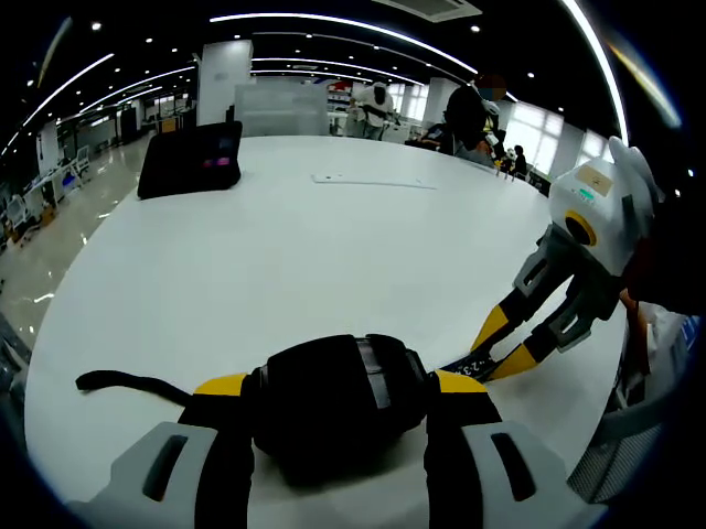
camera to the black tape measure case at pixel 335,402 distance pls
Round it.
7 centimeters
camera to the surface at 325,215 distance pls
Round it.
33 centimeters
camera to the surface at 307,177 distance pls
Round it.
45 centimeters
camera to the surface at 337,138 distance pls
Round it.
91 centimeters
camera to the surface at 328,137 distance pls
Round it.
92 centimeters
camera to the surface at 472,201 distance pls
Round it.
53 centimeters
